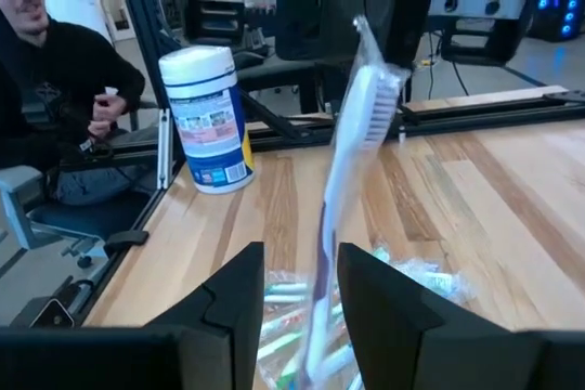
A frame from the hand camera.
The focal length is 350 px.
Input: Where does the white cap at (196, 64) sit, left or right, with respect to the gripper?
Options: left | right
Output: left
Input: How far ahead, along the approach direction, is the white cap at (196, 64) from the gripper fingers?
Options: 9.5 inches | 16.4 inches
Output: 16.4 inches
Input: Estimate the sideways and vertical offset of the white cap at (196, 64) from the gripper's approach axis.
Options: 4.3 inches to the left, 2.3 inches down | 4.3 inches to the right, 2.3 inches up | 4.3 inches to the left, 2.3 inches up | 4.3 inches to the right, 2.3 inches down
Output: 4.3 inches to the left, 2.3 inches up
